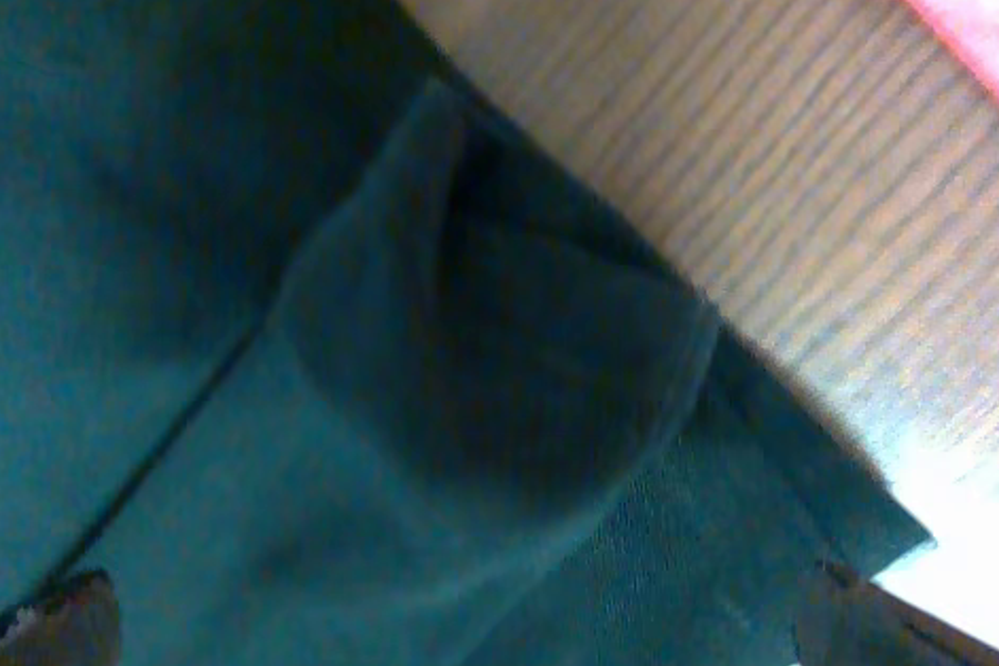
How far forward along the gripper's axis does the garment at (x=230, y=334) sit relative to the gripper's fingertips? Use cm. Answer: 6.5 centimeters
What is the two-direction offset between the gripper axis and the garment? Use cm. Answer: left 4.8 centimeters, up 1.7 centimeters
